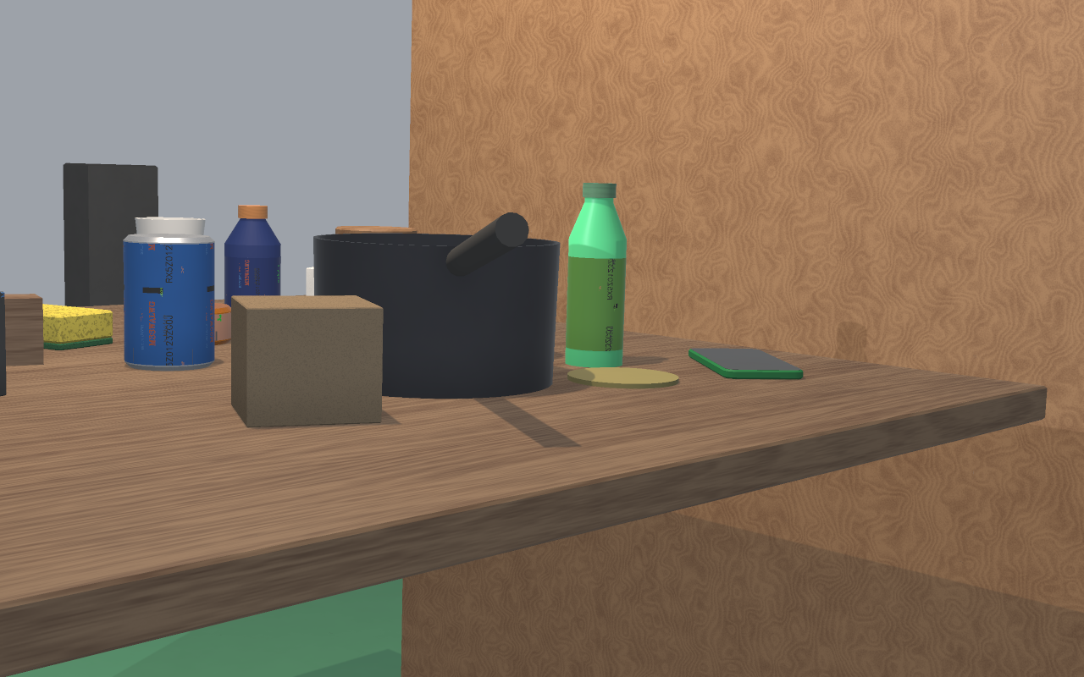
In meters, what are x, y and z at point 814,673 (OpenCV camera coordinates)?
(0.306, 0.376, 1.529)

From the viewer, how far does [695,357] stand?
1.274 meters

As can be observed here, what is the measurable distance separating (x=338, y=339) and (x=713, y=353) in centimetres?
47.6

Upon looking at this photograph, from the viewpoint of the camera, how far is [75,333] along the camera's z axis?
1241mm

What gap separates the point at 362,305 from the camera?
920 mm

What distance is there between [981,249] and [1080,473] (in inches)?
9.35

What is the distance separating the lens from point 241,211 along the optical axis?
1.399 m

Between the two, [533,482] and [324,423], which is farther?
[324,423]

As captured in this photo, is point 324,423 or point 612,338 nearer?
point 324,423

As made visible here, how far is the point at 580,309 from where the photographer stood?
3.979ft

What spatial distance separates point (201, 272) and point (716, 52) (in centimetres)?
70.7

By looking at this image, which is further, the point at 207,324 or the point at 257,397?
the point at 207,324

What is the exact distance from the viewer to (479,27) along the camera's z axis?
1837 millimetres

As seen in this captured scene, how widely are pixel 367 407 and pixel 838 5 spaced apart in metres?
0.798

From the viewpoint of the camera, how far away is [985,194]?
135.0 cm

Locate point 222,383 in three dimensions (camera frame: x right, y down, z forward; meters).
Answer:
(-0.250, 0.035, 1.067)

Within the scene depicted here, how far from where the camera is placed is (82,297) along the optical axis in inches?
104.23
